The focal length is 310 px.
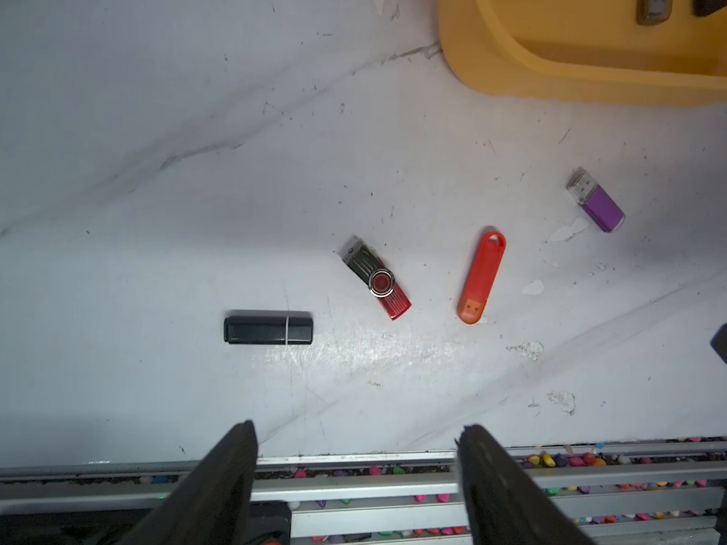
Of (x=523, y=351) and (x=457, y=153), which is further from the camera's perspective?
(x=523, y=351)

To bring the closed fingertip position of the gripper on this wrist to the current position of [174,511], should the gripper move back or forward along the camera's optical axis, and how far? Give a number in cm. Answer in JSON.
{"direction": "back", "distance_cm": 3.4}

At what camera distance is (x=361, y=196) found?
0.668ft

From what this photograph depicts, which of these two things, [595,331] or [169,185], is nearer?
[169,185]

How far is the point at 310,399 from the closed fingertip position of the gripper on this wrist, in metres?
0.135

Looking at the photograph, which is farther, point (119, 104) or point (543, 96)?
point (543, 96)

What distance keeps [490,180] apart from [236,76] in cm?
17.5

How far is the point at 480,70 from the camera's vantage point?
0.166 m

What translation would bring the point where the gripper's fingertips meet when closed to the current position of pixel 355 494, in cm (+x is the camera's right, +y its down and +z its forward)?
(-0.7, 11.1, 14.1)

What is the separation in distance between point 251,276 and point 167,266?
0.051m

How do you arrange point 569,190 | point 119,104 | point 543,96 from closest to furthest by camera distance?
1. point 119,104
2. point 543,96
3. point 569,190

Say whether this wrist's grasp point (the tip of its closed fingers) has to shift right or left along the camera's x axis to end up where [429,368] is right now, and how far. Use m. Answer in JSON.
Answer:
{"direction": "right", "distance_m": 0.049}

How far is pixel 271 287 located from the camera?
0.205 meters

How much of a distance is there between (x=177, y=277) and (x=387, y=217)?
0.141 meters

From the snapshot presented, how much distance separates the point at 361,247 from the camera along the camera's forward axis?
20.3cm

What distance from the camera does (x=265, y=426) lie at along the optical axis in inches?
8.61

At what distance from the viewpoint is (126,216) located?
18.6 centimetres

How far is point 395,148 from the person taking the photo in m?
0.202

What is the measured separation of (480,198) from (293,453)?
0.219m

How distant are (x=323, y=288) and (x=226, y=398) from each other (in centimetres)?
9.8

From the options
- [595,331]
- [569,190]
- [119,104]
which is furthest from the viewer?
[595,331]

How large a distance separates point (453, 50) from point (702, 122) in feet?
0.697

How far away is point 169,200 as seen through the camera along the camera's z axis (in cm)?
18.8

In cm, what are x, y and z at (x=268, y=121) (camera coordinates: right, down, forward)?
(-5.9, -8.8, 18.9)

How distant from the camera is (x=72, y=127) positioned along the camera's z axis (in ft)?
0.575

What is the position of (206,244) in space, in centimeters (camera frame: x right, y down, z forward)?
(-10.0, -1.7, 19.5)

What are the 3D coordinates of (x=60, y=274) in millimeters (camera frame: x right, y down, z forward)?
(-184, 1, 186)
